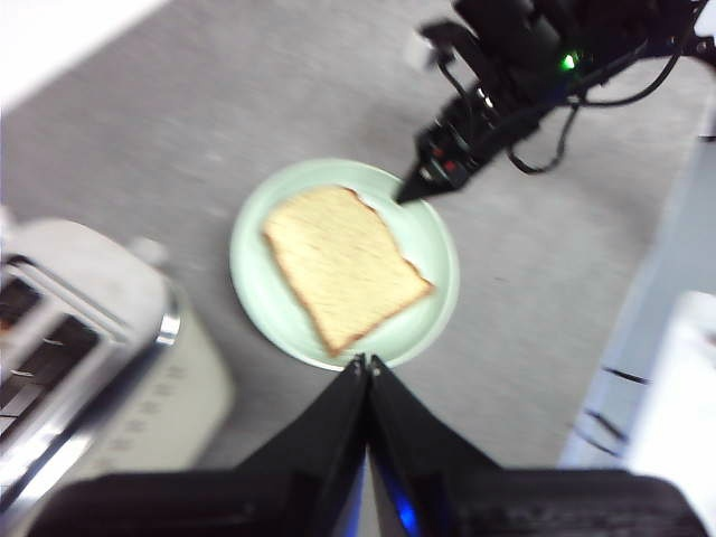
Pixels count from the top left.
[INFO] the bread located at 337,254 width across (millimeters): 118
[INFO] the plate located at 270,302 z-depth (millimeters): 490
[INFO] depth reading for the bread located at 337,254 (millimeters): 506
